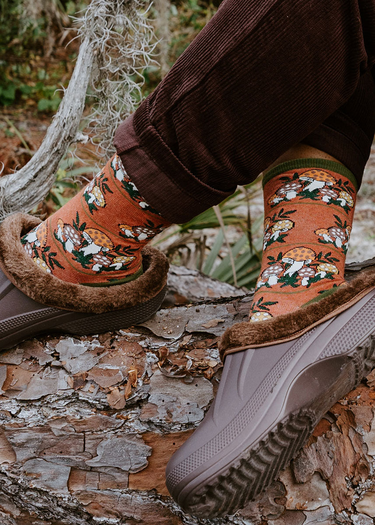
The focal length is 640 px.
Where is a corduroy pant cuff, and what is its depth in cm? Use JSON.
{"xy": [161, 171], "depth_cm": 65.4}
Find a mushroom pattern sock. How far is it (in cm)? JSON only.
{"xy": [303, 234], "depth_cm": 73.0}
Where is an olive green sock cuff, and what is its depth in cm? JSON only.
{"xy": [312, 166], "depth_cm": 74.3}
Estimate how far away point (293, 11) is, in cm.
60.2
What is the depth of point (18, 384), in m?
0.75
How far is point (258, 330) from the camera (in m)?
0.68
